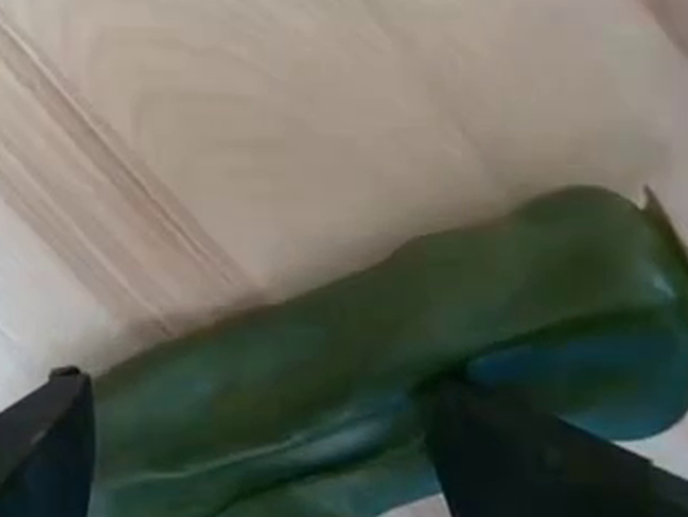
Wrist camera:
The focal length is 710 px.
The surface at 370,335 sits 4.3 inches from the camera.
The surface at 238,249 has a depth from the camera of 4.5 inches.
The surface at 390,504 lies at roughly 4.7 inches from the camera.
